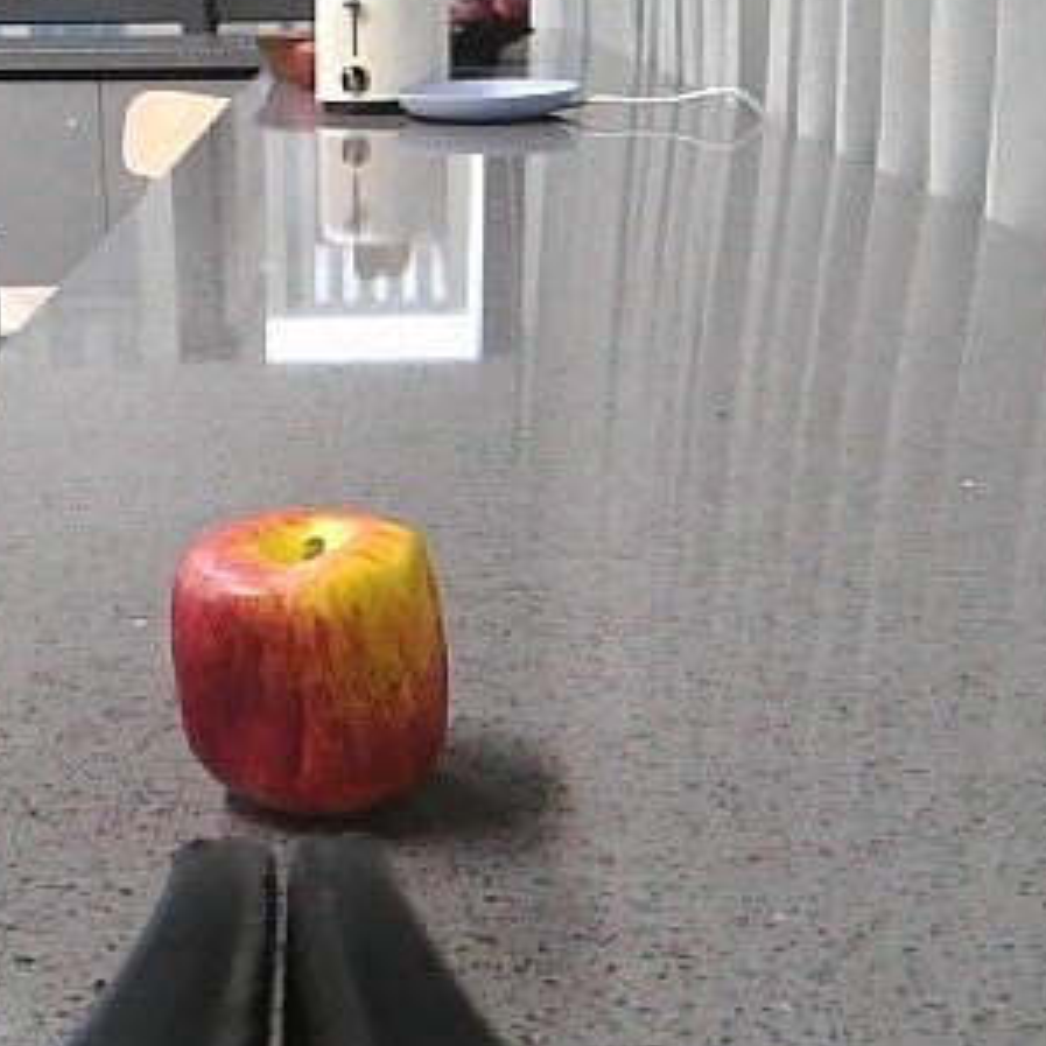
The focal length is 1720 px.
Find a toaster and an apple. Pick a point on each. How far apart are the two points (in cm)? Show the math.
Toaster: pixel (376, 36), depth ≈ 216.6 cm
Apple: pixel (313, 659), depth ≈ 38.1 cm
Offset across the image ≈ 65.4 cm
Depth offset = 216.6 - 38.1 = 178.5 cm
Distance = sqrt(offset across the image^2 + depth offset^2) = sqrt(65.4^2 + 178.5^2) = 190.1 cm
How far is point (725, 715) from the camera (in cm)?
45.8
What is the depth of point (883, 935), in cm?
35.3
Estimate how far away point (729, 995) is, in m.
0.333
